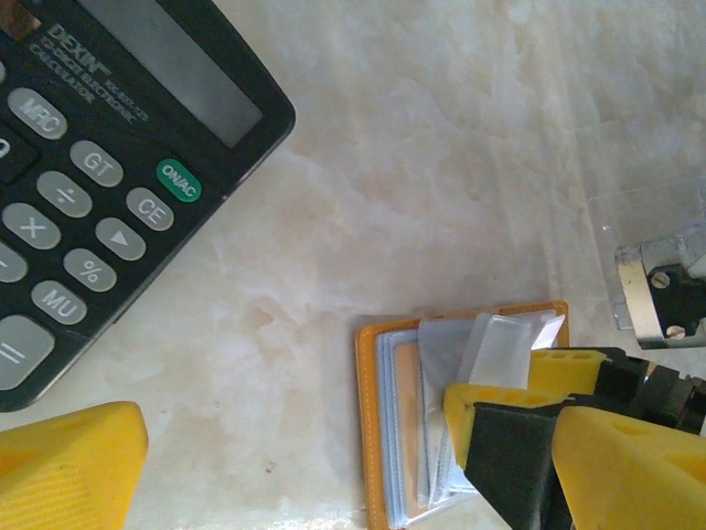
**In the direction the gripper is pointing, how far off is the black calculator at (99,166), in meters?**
The forward offset of the black calculator at (99,166) from the gripper's fingertips along the gripper's pointing direction is 0.072 meters.

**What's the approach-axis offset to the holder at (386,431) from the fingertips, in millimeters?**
Depth-wise, along the approach, the holder at (386,431) lies in front of the fingers by 86 millimeters.

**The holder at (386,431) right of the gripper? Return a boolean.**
True

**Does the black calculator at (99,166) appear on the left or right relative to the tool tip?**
Horizontally, the black calculator at (99,166) is offset from the gripper to the left.

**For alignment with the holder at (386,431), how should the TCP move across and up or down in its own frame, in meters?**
The sideways and vertical offset from the gripper's axis to the holder at (386,431) is 0.018 meters right and 0.092 meters down.

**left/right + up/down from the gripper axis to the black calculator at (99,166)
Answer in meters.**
In the tool frame, pointing the fingers straight at the black calculator at (99,166) calls for a shift of 0.082 meters left and 0.040 meters up.

